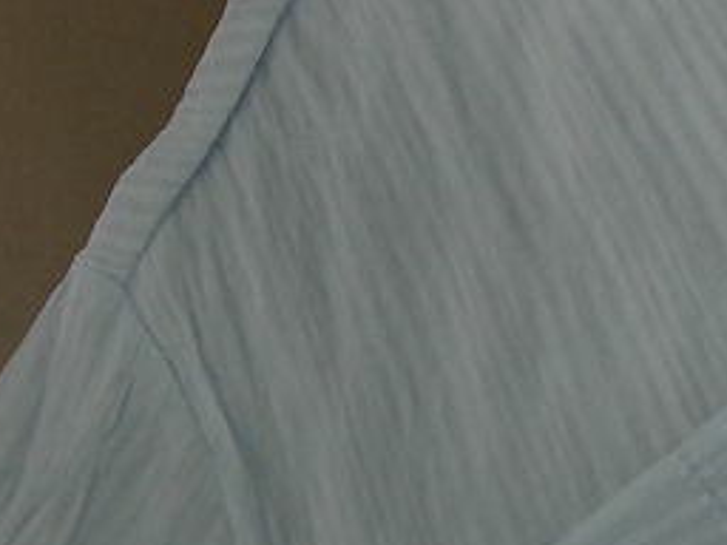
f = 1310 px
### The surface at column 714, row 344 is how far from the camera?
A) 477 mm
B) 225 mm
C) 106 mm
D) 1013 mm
B) 225 mm

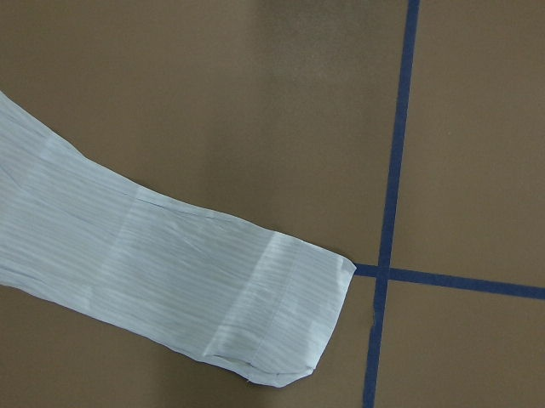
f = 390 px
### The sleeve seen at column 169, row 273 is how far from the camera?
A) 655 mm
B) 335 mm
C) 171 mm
B) 335 mm

